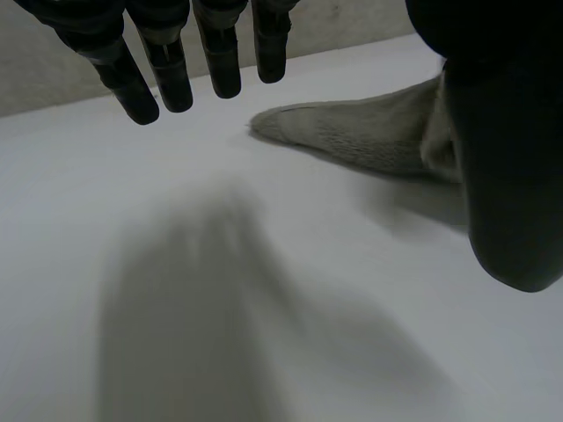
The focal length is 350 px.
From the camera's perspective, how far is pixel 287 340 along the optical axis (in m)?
0.194

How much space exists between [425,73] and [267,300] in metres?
0.467

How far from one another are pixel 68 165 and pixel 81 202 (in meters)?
0.090

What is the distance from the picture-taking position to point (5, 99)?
55.5 cm

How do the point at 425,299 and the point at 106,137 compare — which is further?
the point at 106,137

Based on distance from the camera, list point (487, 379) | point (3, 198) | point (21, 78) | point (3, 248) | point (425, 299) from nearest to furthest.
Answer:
point (487, 379) → point (425, 299) → point (3, 248) → point (3, 198) → point (21, 78)

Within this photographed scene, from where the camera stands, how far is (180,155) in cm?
37.2

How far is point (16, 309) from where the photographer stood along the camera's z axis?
22.7 centimetres

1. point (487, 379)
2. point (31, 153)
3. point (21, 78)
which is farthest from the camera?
point (21, 78)

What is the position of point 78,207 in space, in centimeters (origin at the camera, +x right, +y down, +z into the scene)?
(-18.3, -0.6, 30.8)

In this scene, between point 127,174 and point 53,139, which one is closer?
point 127,174

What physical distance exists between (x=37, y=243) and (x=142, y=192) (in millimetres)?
92

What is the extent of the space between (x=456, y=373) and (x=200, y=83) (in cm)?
58.1

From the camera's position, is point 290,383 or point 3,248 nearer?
point 290,383

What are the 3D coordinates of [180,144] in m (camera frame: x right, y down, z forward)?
(-0.116, -0.079, 0.393)

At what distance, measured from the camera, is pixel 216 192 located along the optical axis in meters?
0.313

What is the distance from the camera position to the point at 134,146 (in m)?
0.399

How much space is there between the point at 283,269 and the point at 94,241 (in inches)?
6.07

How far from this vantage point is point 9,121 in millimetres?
535

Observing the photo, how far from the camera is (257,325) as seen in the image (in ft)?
0.667

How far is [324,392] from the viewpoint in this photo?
0.559 ft

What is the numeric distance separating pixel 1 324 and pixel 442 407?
262 mm

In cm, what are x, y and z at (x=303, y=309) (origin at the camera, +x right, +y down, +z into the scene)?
(1.2, 5.8, 20.9)
